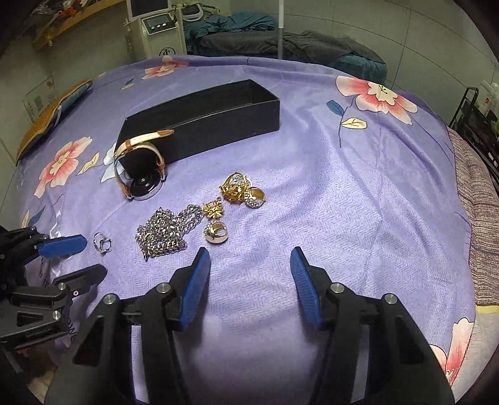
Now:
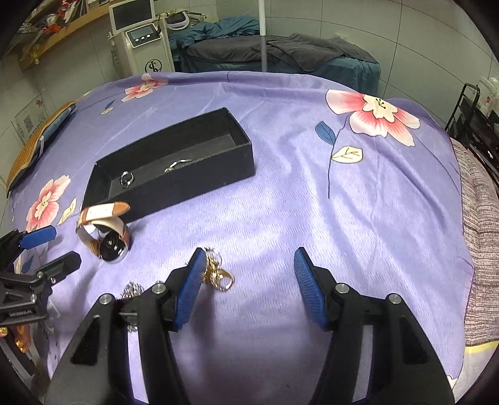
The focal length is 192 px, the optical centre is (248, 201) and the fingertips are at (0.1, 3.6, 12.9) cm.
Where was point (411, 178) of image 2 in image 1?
[409, 145]
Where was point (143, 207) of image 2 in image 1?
[176, 149]
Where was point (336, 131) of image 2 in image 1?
[344, 107]
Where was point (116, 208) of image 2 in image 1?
[161, 133]
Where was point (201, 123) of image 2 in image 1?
[227, 92]
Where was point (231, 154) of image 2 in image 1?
[261, 109]
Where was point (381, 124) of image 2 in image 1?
[383, 105]
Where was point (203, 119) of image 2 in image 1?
[229, 89]
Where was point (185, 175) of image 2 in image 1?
[216, 124]
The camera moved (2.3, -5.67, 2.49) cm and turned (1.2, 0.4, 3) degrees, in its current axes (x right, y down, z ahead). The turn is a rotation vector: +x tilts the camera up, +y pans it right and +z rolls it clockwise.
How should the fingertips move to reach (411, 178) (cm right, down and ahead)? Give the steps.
Same point in image 1: (409, 145)
Lens distortion: too large to triangulate
Estimated depth: about 16.2 cm
Right of the camera: about 18.9 cm
Down from the camera: about -2.7 cm
From the fingertips = (right, down, depth) - fingertips = (18.9, -2.7, 16.2) - (0.1, 3.6, 12.9) = (18.8, -6.3, 3.3) cm
Is that point where the fingertips would close? no
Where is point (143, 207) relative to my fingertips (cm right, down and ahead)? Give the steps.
Same point in image 1: (176, 149)
Lens distortion: too large to triangulate
Estimated depth: about 17.6 cm
Right of the camera: about -10.8 cm
Down from the camera: about 0.6 cm
From the fingertips = (right, down, depth) - fingertips = (-10.8, 0.6, 17.6) - (0.1, 3.6, 12.9) = (-10.9, -3.0, 4.7) cm
Is that point where the fingertips would close? no
